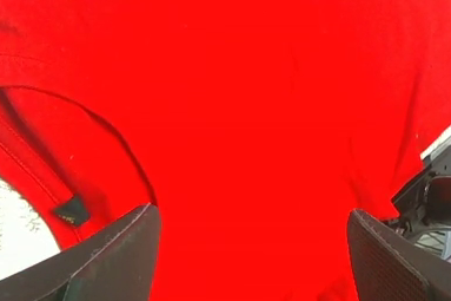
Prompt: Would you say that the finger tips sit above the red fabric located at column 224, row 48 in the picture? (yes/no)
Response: No.

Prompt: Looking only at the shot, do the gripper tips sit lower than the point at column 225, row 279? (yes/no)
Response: No.

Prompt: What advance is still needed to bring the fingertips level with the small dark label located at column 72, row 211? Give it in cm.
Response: 6.5 cm ahead.

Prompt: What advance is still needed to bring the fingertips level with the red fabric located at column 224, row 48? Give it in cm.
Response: 20.0 cm ahead.

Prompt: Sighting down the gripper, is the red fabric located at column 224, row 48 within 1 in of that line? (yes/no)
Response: No.

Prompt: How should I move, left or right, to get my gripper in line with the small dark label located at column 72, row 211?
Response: For the small dark label located at column 72, row 211, it's left.

